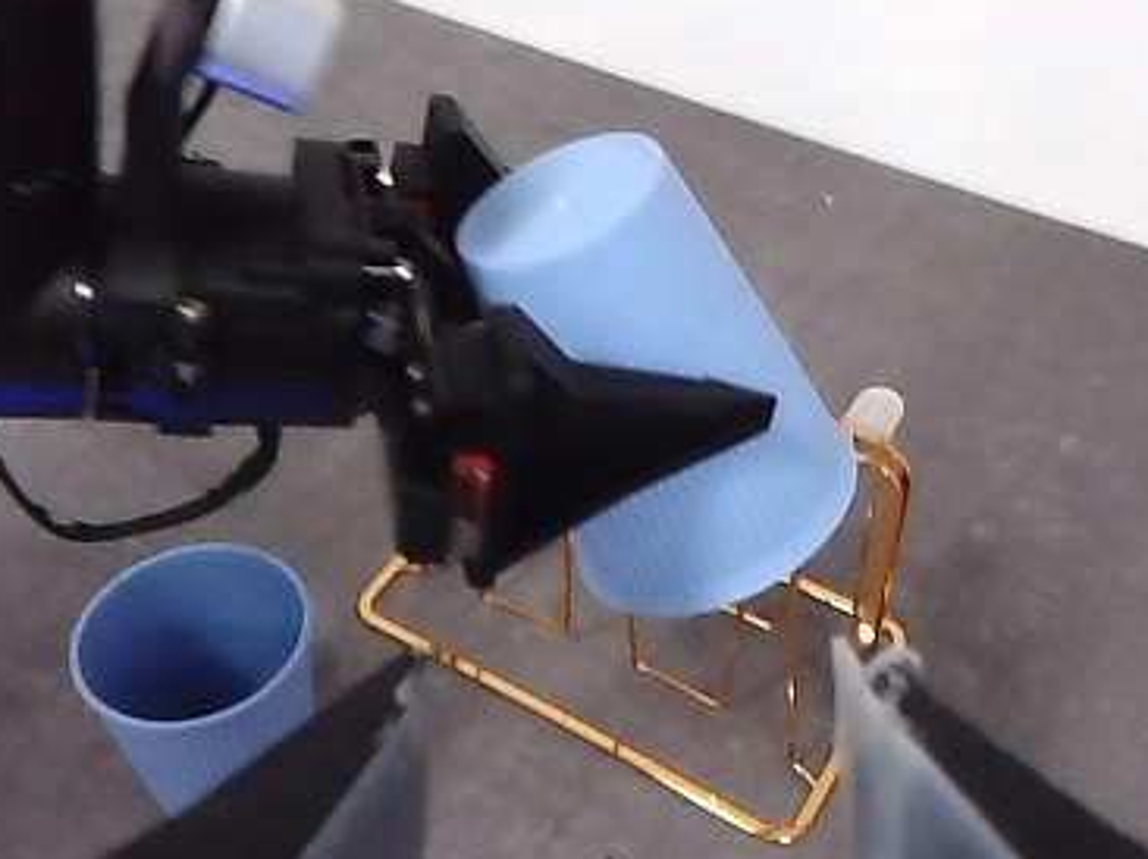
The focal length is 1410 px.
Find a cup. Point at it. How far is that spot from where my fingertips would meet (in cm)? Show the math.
Where the fingertips would meet: at (656, 685), depth: about 13.4 cm
Cup: at (594, 236), depth: about 32.7 cm
Forward = object depth - fingertip depth = 32.7 - 13.4 = 19.3 cm
Right of the fingertips: about -1.5 cm
Down from the fingertips: about -6.7 cm
Straight-line distance = sqrt(forward^2 + right^2 + down^2) = sqrt(19.3^2 + (-1.5)^2 + (-6.7)^2) = 20.5 cm
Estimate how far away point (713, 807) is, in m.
0.584
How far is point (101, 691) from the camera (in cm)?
51.4
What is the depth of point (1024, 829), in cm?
9.7
